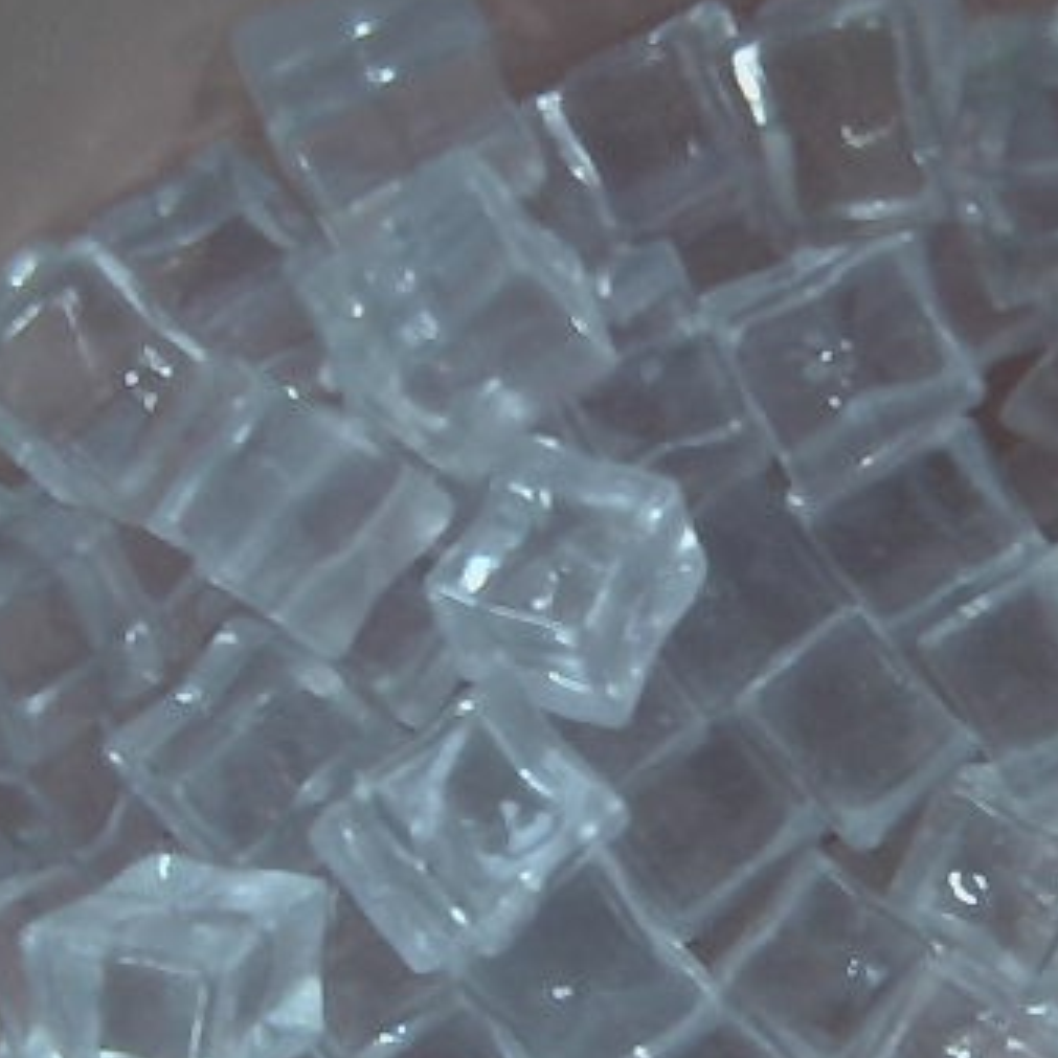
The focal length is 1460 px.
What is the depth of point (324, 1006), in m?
0.16
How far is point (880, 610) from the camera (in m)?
0.17
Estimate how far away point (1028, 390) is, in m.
0.16
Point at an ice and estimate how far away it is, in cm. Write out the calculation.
Pixel: (569, 579)
Opposite edges: (514, 681), (622, 465)
Size in pixels = sqrt((622 - 514)**2 + (681 - 465)**2) = 241 px
Real size ~ 2.6 cm
Depth = focal length * real size / size in pixels = 1460 * 2.6 / 241 = 15.8 cm
